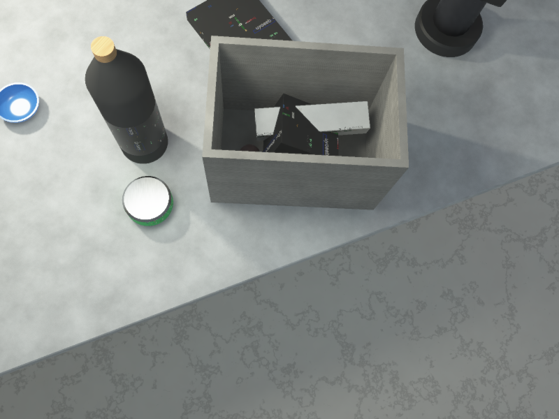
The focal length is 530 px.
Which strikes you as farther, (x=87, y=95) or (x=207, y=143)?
(x=87, y=95)

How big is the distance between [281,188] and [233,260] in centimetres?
16.0

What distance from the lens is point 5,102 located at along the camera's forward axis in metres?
0.992

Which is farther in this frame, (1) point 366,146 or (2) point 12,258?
(1) point 366,146

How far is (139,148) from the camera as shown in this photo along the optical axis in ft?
3.001

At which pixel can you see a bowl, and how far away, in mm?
[18,103], 996 mm

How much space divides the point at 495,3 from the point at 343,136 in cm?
35.0

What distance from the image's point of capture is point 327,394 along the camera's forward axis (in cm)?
147.4

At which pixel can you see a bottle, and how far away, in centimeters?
[126,101], 76.2 centimeters

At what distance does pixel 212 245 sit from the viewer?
94.9 cm

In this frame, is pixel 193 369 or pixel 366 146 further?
pixel 193 369

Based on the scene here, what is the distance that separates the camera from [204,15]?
1052mm

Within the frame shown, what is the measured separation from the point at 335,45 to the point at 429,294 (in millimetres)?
969

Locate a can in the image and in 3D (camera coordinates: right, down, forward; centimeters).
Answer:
(147,200), at (-22.9, -1.5, 92.8)

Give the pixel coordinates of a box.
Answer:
[320,118]

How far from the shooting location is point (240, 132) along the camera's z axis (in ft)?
3.316

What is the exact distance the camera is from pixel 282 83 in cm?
92.5

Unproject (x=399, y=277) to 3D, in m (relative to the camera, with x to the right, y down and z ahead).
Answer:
(0.356, 0.202, 1.582)

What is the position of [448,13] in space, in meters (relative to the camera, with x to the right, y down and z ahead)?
(0.322, -0.374, 1.018)

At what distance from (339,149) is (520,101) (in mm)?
390

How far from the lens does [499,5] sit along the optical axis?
93.8cm
